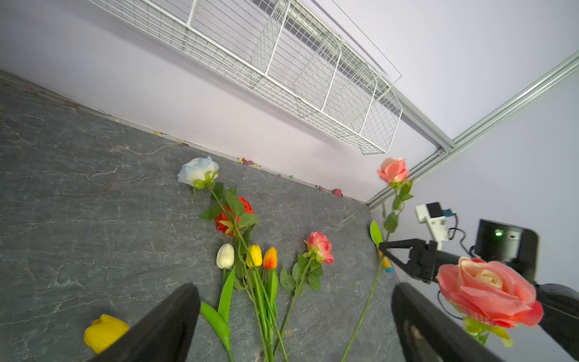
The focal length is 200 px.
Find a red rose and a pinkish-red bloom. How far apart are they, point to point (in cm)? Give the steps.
Red rose: at (224, 224), depth ~ 44.4 cm
Pinkish-red bloom: at (487, 289), depth ~ 20.3 cm
Difference across the image ~ 34.4 cm
Depth difference = 44.4 - 20.3 = 24.1 cm
Total distance = sqrt(difference across the image**2 + depth difference**2) = sqrt(34.4**2 + 24.1**2) = 42.0 cm
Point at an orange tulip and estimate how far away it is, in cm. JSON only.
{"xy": [270, 258], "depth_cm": 45.7}
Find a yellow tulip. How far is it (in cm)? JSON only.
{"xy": [107, 328], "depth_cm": 25.9}
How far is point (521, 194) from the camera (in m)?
0.597
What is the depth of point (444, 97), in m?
0.597
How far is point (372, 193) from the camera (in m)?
0.940
